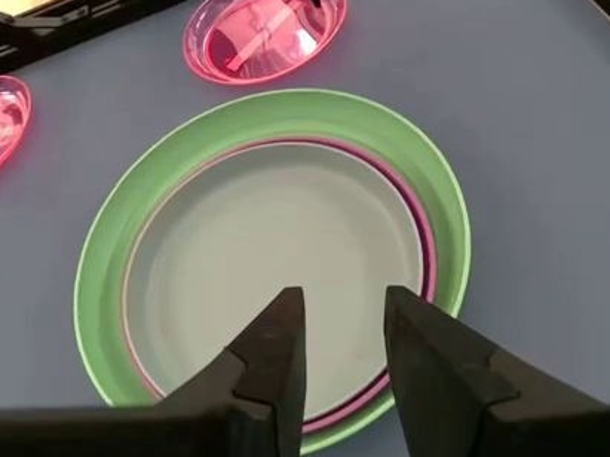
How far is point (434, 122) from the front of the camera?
1.198ft

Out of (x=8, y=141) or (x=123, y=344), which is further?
(x=8, y=141)

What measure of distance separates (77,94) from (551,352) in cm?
48.5

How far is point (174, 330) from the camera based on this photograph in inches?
12.17

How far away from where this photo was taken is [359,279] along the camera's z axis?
0.297 meters

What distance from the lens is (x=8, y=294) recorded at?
383 millimetres

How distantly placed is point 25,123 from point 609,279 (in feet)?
1.699

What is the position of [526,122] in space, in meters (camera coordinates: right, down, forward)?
(0.156, -0.075, 0.345)

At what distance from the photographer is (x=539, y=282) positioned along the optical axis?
28.6cm

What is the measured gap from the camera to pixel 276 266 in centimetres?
31.7

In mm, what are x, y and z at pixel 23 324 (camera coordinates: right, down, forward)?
(-216, 73, 363)

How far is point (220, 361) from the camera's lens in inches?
2.80

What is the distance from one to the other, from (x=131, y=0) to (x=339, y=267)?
414 millimetres

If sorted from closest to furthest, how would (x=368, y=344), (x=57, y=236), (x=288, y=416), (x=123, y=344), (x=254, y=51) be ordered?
1. (x=288, y=416)
2. (x=368, y=344)
3. (x=123, y=344)
4. (x=57, y=236)
5. (x=254, y=51)

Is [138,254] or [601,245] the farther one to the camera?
[138,254]

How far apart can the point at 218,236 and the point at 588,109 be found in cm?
27.2

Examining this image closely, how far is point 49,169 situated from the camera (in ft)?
1.471

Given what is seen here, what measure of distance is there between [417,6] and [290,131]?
18.5 centimetres

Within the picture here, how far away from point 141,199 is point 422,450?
314 millimetres

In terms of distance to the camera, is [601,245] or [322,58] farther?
[322,58]

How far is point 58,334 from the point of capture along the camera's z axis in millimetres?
350

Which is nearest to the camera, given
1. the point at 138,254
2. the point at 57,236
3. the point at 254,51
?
the point at 138,254

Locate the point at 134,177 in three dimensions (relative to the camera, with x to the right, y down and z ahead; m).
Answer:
(-0.127, -0.038, 0.359)
